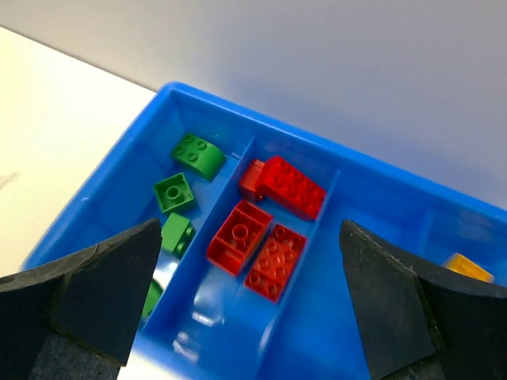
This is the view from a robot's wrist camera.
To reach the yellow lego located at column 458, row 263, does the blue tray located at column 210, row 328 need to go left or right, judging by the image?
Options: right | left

right

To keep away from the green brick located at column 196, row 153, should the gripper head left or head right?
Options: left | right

right

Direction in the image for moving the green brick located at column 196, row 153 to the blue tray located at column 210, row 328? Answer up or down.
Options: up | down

down

